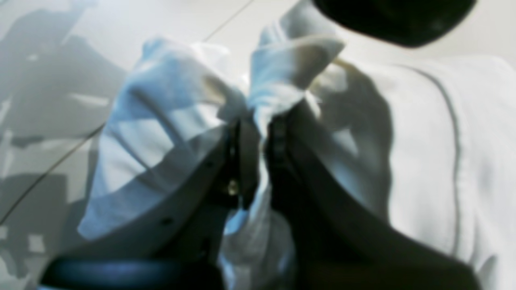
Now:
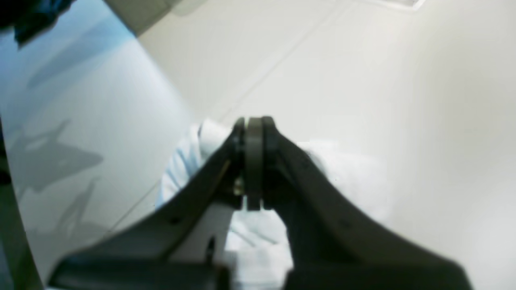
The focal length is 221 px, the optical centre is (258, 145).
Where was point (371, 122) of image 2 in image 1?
[479, 41]
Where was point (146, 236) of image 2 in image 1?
on the gripper
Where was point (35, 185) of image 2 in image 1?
out of view
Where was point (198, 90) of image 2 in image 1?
out of view
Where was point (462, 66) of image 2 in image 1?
out of view
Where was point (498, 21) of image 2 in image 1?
out of view
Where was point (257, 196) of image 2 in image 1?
on the gripper
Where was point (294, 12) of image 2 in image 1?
out of view
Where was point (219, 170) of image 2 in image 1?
on the gripper
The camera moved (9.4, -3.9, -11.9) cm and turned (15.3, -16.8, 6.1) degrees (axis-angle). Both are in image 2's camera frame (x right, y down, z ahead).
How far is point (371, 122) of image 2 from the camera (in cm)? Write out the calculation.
Match in image 1: (479, 41)
Lens distortion: small
With the camera's turn undone = (479, 41) rotated by (-15.3, 16.8, -6.1) degrees = (603, 46)
Parallax in x = 603 - 371 = 232 px
Pixels from centre = 603 - 258 = 345 px
Depth = (focal length · move right - pixels from centre · move ahead) / parallax = (221 · 9.4 - 345 · (-11.9)) / 232 = (2077.4 - (-4105.5)) / 232 = 6182.9 / 232 = 26.7 cm
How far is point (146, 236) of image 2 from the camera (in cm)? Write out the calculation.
Match in image 1: it moves with the camera, so can't triangulate
Depth by eye ≈ 5.3 cm
